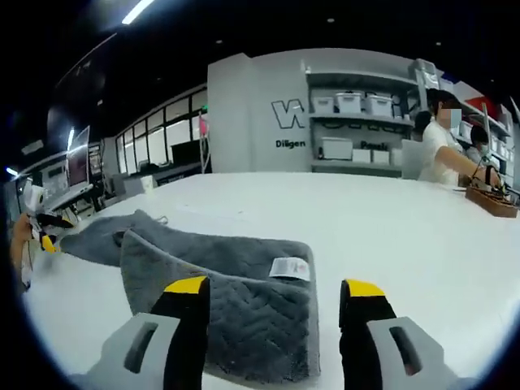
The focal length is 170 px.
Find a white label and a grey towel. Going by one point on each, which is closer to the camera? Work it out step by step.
White label: pixel (288, 267), depth ≈ 21.4 cm
Grey towel: pixel (262, 332), depth ≈ 11.8 cm
Comparison: 11.8 < 21.4
Answer: grey towel
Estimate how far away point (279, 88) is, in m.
2.242
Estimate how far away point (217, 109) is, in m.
2.479
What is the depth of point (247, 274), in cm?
20.5
